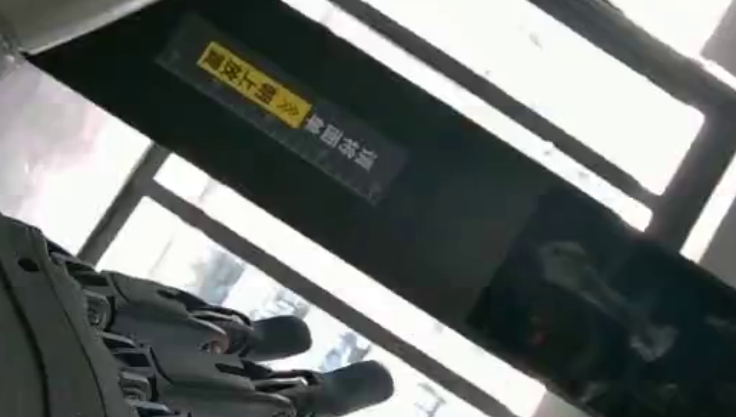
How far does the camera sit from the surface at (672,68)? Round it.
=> 355 cm
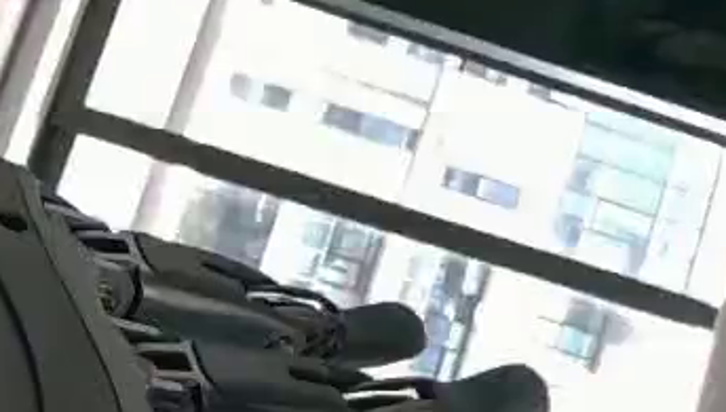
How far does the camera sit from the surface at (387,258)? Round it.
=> 308 cm
